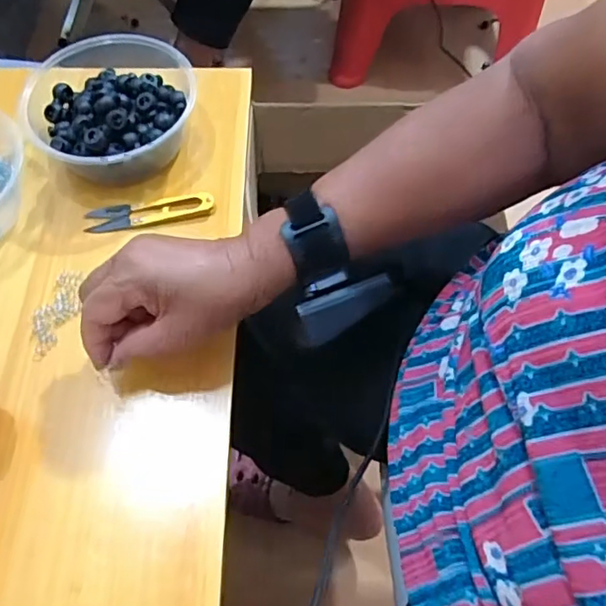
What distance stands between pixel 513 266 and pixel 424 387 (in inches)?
5.08

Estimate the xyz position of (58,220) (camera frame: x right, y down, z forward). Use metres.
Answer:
(-0.204, -0.072, 0.455)

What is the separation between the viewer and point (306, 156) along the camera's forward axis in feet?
3.026

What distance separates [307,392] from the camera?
481 millimetres

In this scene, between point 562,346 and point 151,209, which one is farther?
point 151,209

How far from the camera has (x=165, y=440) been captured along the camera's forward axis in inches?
15.25

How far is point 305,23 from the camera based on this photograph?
4.333 feet

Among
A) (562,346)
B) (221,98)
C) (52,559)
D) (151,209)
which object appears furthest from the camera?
(221,98)

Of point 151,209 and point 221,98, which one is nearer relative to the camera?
point 151,209

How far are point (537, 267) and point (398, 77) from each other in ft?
3.518

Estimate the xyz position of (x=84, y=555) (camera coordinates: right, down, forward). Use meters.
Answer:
(-0.133, 0.148, 0.353)

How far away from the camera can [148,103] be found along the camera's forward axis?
0.447 meters

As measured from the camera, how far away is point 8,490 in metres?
0.368

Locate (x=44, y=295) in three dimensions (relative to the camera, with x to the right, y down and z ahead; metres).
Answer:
(-0.199, -0.009, 0.425)

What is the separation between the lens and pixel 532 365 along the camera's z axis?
24.2 cm

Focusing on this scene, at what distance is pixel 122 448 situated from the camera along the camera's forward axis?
38.2 cm

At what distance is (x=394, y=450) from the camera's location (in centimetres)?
38.3

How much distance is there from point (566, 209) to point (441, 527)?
179mm

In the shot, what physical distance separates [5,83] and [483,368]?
1.638 feet

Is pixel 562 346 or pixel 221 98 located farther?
pixel 221 98

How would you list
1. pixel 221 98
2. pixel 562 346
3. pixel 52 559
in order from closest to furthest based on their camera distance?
pixel 562 346 < pixel 52 559 < pixel 221 98

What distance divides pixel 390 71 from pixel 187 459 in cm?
104.0

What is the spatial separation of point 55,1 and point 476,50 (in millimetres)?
1008
